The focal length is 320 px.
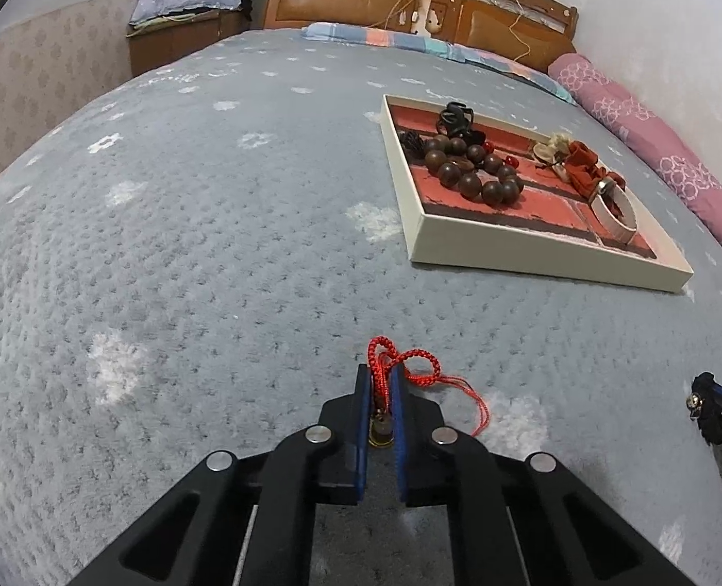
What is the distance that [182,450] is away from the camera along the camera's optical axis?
3.94 inches

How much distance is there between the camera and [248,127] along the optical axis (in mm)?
285

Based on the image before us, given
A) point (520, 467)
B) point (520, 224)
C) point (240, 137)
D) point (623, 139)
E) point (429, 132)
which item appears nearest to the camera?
point (520, 467)

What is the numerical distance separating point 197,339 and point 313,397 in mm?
60

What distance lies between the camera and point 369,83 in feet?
1.591

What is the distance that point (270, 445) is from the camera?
0.360ft

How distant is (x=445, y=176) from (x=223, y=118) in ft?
0.844

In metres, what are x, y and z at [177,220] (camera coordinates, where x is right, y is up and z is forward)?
(-0.120, 0.047, 0.180)

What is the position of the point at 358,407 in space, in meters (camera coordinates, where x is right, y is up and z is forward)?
(-0.001, -0.033, 0.087)

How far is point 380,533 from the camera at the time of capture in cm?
9.3

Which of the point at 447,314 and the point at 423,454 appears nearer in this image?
the point at 423,454

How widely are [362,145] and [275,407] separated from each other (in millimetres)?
248

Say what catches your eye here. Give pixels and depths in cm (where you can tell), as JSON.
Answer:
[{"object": "red braided cord", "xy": [388, 362]}, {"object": "small brass charm", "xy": [381, 429], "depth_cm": 11.8}]

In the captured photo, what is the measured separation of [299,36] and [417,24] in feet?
2.265

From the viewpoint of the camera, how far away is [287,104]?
34.7 centimetres

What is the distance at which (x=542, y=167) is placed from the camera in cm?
32.2

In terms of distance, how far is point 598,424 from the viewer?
12.7 centimetres

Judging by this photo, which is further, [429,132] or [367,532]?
[429,132]
